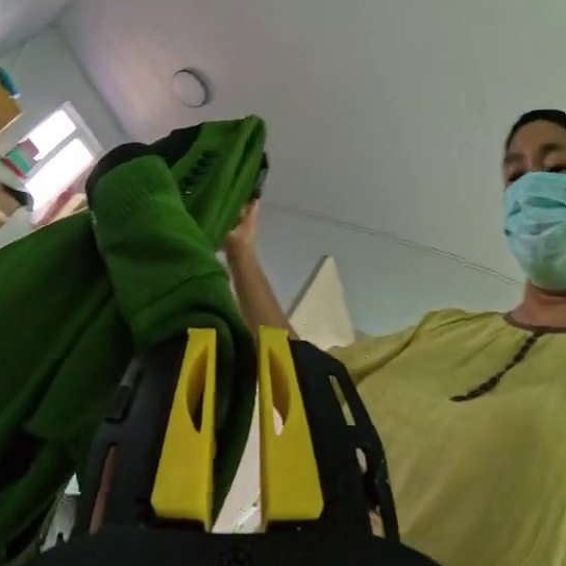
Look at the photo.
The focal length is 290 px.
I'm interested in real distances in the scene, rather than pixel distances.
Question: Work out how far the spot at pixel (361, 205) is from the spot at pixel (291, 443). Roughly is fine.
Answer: 2.8 m

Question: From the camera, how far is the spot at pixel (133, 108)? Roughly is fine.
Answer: 2.9 m

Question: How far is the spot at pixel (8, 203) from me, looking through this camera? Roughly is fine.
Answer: 1.8 m

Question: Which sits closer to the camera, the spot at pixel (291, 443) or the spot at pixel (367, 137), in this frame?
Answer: the spot at pixel (291, 443)

